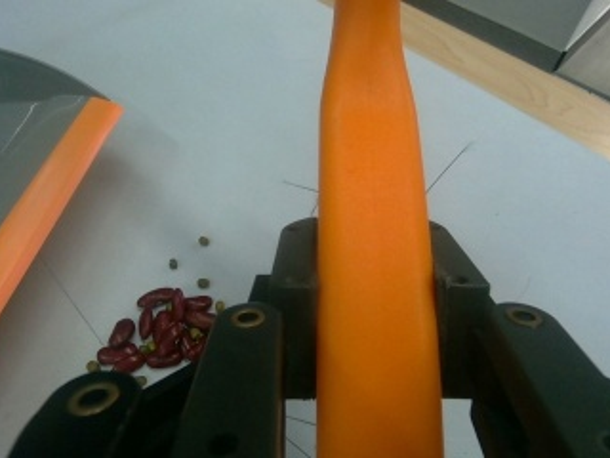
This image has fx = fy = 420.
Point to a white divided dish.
Not in view.

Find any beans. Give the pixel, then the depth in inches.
column 155, row 329, 7.4 inches

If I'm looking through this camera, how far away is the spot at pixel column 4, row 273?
6.6 inches.

